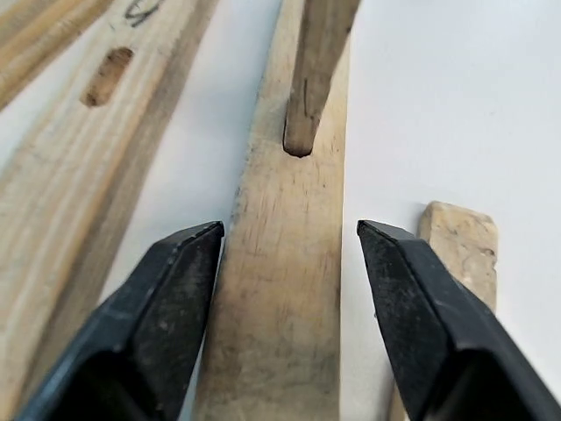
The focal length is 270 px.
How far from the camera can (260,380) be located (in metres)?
0.077

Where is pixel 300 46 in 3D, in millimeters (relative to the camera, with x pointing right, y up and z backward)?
(3, 41, -64)

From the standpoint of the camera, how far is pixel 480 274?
0.314 ft

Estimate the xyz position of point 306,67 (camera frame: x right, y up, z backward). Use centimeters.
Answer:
(0.5, 3.9, -6.8)

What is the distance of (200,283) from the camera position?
80mm

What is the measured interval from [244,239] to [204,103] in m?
0.077

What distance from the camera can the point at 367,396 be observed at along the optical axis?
8.4cm

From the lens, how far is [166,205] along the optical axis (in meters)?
0.109

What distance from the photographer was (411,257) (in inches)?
2.61

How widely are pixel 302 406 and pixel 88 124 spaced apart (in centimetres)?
12.0

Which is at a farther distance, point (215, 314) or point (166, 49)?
point (166, 49)

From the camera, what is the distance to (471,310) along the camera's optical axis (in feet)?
0.180

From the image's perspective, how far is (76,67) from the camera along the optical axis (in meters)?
0.108

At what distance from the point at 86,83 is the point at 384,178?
0.128m

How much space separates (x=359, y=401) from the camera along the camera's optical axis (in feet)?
0.280

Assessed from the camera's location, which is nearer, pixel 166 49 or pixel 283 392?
pixel 283 392

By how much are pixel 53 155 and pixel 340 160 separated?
0.105 m

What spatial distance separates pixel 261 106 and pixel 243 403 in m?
0.109

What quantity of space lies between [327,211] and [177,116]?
85 mm

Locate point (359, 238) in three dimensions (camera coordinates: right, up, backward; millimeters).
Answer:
(28, -7, -100)
